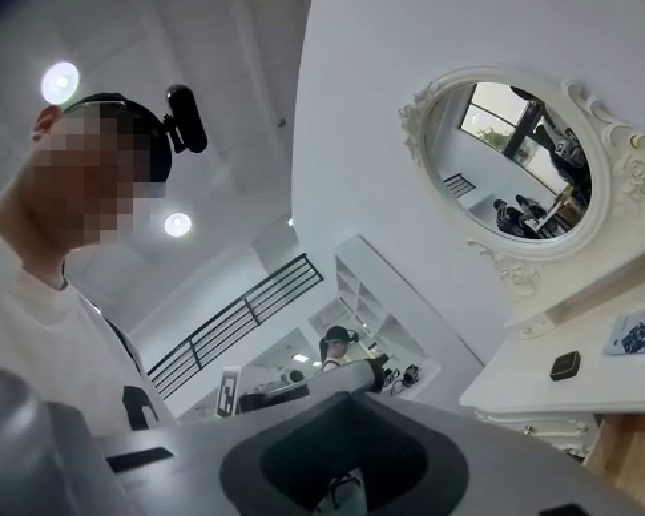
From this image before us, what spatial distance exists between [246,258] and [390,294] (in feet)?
13.061

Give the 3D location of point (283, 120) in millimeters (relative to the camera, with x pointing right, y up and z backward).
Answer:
(-862, 2904, -3987)

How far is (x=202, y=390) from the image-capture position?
3.073 meters

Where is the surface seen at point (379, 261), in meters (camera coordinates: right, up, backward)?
(0.420, -0.020, -1.454)

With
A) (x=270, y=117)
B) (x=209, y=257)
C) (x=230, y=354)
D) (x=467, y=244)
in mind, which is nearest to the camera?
(x=467, y=244)

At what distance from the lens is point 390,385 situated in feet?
4.085

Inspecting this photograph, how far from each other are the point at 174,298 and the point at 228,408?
213.83 inches

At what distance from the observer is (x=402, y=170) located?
0.862m

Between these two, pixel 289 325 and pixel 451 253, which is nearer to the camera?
pixel 451 253

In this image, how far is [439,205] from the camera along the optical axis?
707mm

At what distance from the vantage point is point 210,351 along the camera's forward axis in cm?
344.9

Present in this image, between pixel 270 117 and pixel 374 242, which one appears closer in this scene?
pixel 374 242

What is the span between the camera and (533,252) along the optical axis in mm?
431

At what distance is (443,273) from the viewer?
3.140 feet

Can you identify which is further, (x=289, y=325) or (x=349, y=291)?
(x=289, y=325)

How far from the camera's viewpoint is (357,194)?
1.330 metres

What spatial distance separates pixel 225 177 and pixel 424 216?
430.7 centimetres

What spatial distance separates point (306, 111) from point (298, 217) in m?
1.732

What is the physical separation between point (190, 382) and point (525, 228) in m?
4.907

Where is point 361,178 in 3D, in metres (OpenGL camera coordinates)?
(0.222, 0.483, -1.190)

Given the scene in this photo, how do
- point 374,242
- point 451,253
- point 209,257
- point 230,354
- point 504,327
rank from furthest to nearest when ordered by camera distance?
1. point 209,257
2. point 230,354
3. point 374,242
4. point 451,253
5. point 504,327

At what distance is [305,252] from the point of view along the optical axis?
13.434 feet

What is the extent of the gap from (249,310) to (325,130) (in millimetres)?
3365
